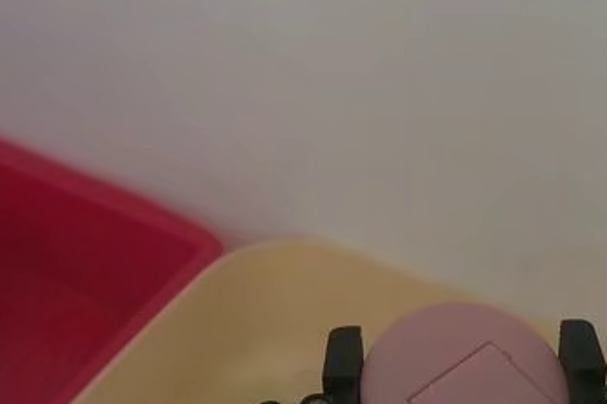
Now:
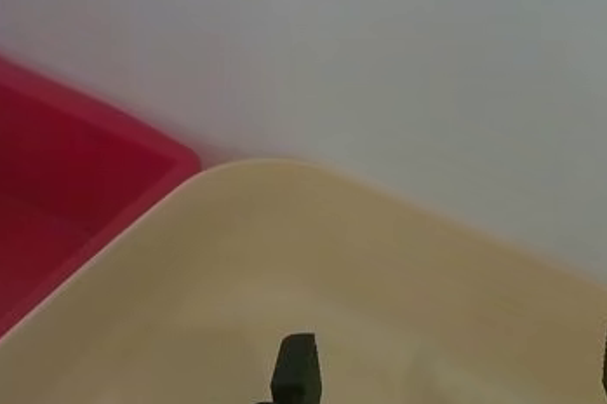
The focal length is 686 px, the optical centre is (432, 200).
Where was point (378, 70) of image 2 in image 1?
[382, 155]
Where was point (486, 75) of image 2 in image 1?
[479, 157]
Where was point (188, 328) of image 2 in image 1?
[215, 398]
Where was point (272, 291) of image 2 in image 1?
[291, 360]
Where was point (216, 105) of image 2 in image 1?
[235, 189]
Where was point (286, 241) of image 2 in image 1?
[302, 313]
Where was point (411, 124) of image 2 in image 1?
[413, 202]
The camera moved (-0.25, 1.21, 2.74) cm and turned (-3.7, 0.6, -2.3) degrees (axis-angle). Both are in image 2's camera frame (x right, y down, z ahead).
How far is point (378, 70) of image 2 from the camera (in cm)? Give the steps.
Match in image 1: (382, 155)
Lens distortion: small
With the camera's turn undone = (382, 155) rotated by (3.7, -0.6, 2.3) degrees = (377, 108)
Parallax in y = 108 − 70 = 38 px
Pixels from centre = 108 − 200 = -92 px
Depth = (focal length × move down − pixels from centre × move ahead) / parallax = (686 × 1.21 − (-92) × 2.74) / 38 = (830.06 − (-252.08)) / 38 = 1082.14 / 38 = 28.5 cm
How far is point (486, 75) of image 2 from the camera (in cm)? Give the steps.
Match in image 1: (479, 157)
Lens distortion: small
With the camera's turn undone = (479, 157) rotated by (3.7, -0.6, 2.3) degrees = (475, 114)
Parallax in y = 114 − 75 = 39 px
Pixels from centre = 114 − 200 = -86 px
Depth = (focal length × move down − pixels from centre × move ahead) / parallax = (686 × 1.21 − (-86) × 2.74) / 39 = (830.06 − (-235.64)) / 39 = 1065.7 / 39 = 27.3 cm
